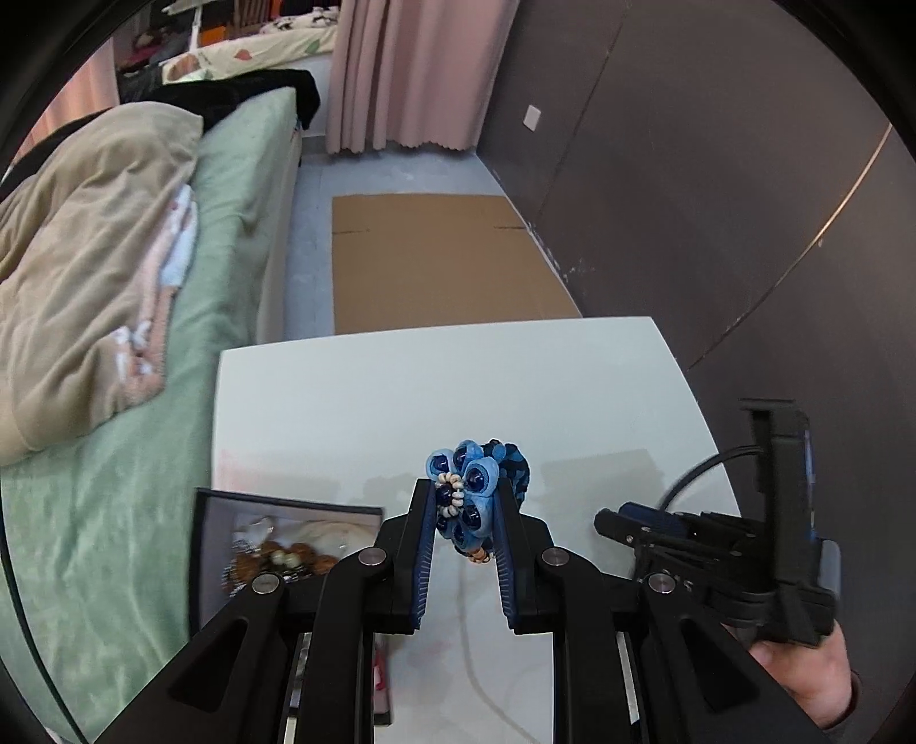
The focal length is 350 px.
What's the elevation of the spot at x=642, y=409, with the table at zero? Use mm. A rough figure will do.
approx. 0mm
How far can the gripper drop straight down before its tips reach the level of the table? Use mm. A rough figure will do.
approx. 101mm
